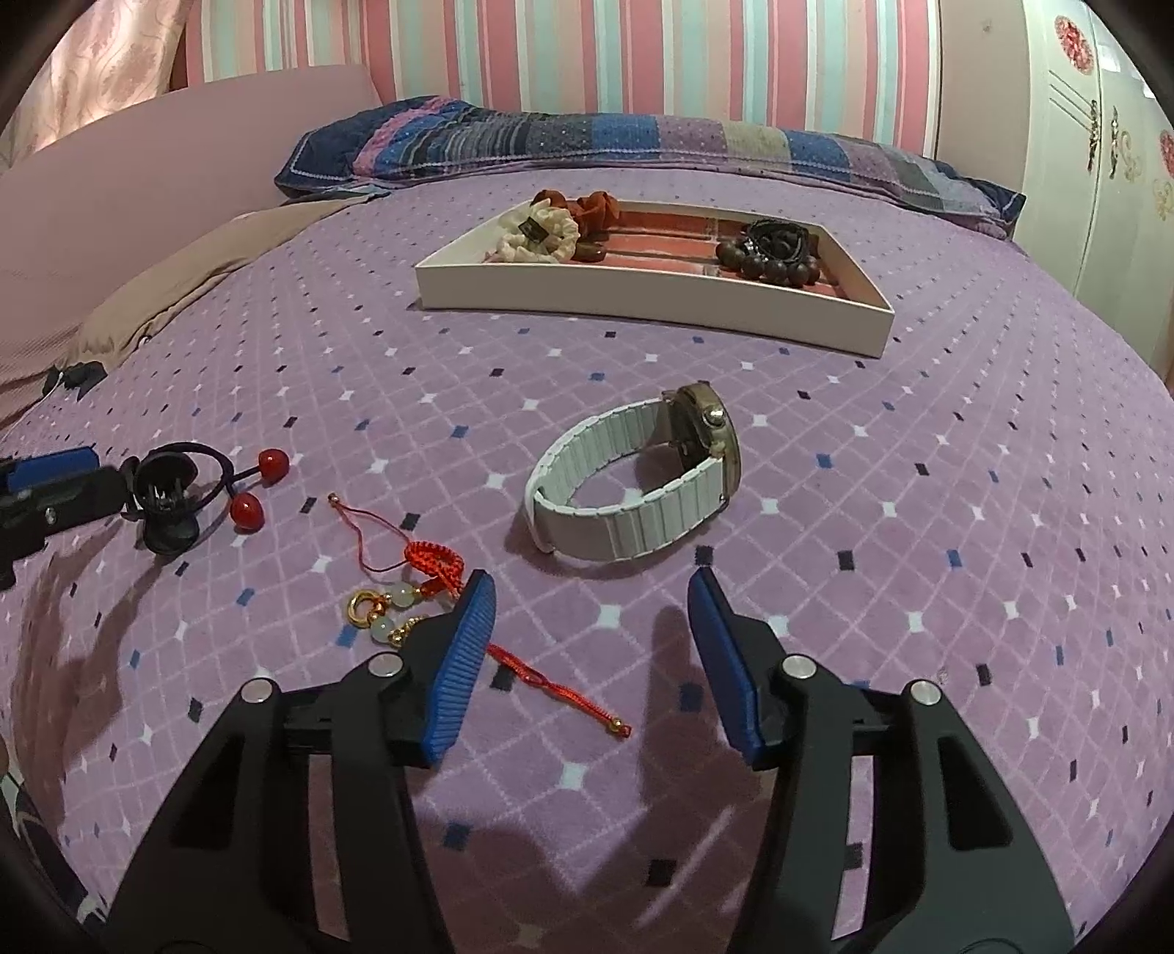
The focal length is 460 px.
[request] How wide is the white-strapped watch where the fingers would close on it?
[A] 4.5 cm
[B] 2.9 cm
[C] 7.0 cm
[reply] C
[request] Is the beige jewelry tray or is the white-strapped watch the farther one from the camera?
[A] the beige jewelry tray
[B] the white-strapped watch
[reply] A
